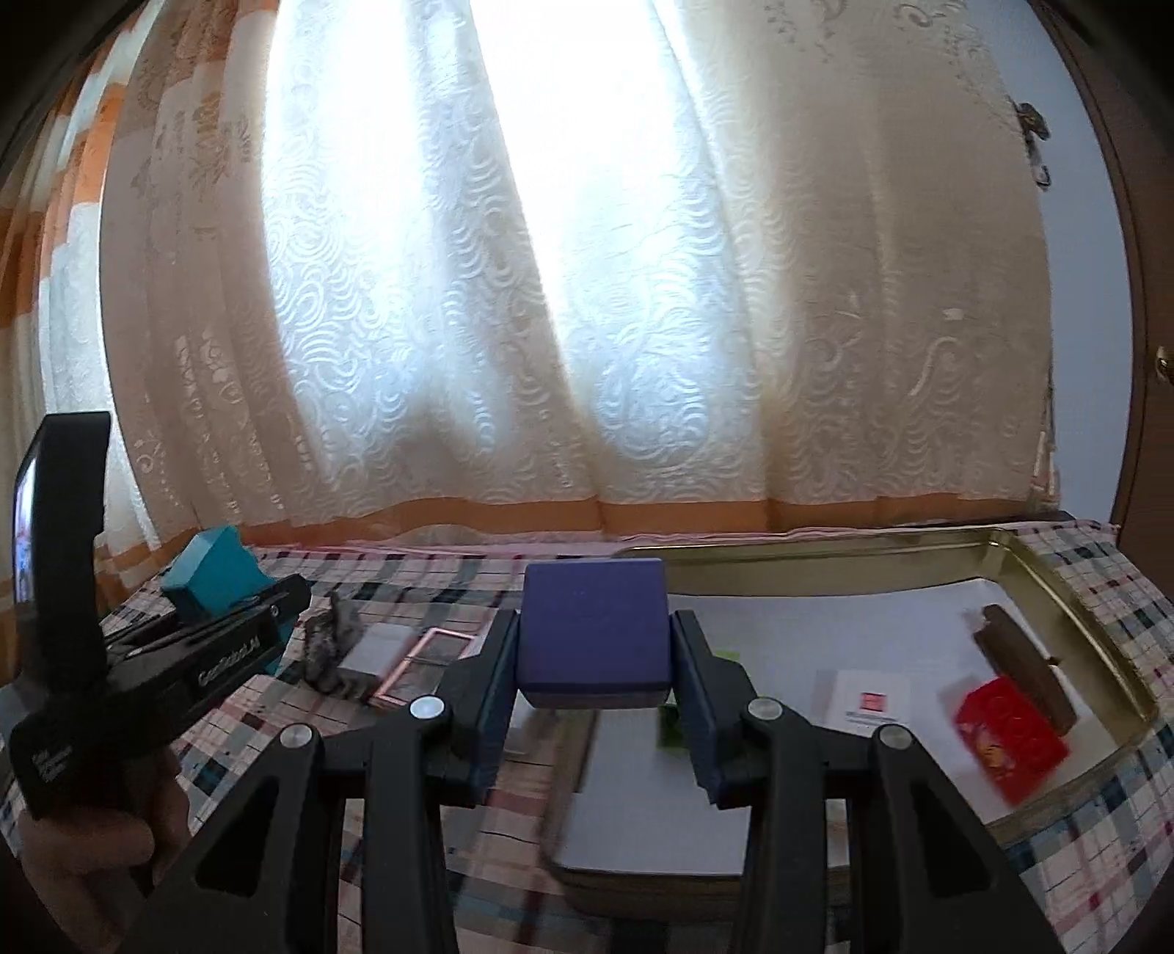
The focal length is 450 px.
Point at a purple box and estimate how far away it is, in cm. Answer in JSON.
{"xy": [593, 643], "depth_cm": 10.8}
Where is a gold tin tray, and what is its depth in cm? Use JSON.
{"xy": [902, 558], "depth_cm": 25.1}
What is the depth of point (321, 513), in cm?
43.1
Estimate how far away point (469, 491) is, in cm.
41.8
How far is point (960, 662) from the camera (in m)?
0.186
